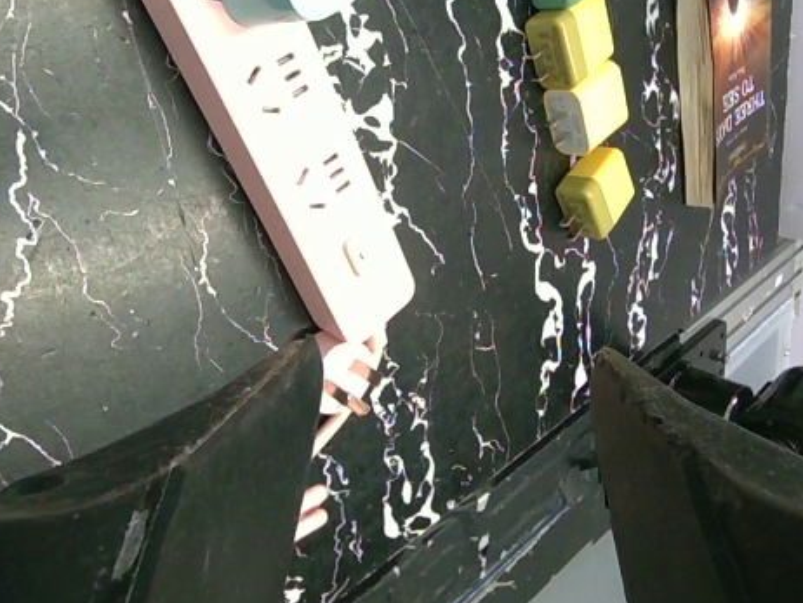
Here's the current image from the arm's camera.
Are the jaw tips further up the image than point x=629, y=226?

no

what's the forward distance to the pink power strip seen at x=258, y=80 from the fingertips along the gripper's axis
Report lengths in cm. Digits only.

12.3

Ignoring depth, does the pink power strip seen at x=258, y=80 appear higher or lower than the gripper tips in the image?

higher

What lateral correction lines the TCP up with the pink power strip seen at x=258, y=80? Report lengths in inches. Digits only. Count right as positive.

-2.8

